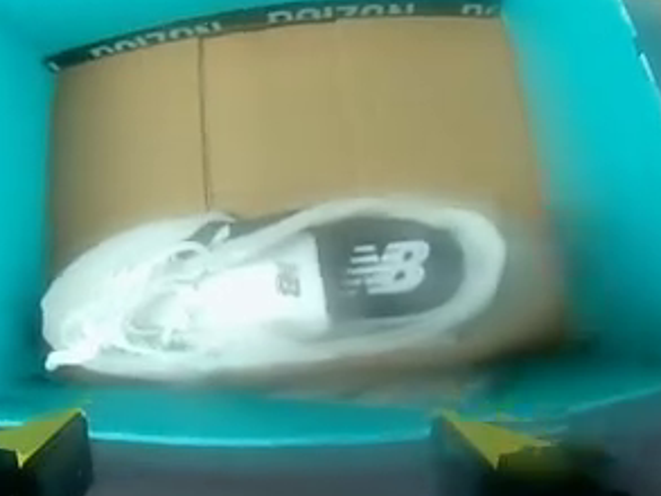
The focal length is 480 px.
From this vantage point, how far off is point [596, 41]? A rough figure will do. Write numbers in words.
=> Two hundred twenty-one millimetres.
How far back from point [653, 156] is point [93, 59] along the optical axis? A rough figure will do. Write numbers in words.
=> One hundred fifty-six millimetres.
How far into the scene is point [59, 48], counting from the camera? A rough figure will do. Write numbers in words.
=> Three hundred twenty-seven millimetres.
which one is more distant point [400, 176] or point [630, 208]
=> Point [400, 176].
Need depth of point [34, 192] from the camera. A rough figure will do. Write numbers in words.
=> Three hundred twenty-three millimetres.
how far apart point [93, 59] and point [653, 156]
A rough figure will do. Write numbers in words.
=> Four hundred thirteen millimetres.
